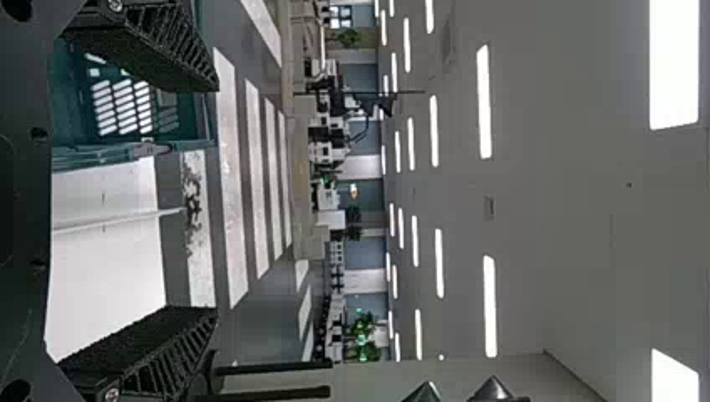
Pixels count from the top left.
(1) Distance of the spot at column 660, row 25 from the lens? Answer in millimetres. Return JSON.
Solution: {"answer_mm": 1838}
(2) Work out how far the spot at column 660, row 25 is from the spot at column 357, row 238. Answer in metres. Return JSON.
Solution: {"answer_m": 10.390}
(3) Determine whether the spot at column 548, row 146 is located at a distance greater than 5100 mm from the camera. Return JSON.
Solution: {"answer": false}
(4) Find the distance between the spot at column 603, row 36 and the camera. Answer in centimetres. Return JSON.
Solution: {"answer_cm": 224.8}
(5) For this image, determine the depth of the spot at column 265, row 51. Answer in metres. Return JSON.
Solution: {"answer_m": 5.064}
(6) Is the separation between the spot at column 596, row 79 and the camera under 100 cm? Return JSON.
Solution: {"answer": false}
